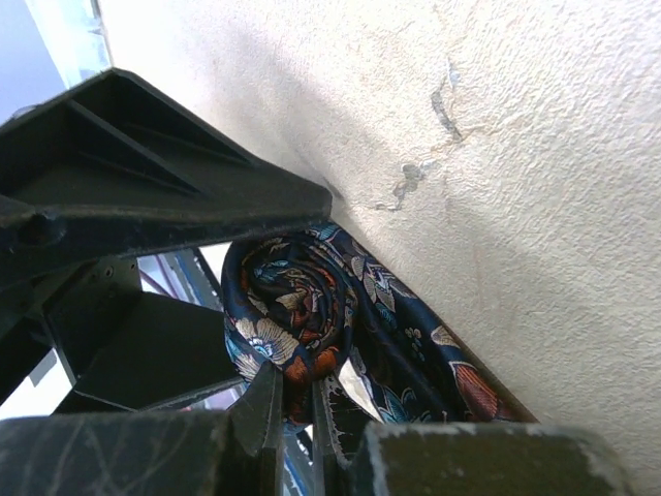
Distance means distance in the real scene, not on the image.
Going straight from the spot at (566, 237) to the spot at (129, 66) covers 37.6 centimetres.
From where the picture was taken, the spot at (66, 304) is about 15.5 centimetres away.
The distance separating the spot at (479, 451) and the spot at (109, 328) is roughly 19.0 centimetres.
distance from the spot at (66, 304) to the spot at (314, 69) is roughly 11.8 centimetres
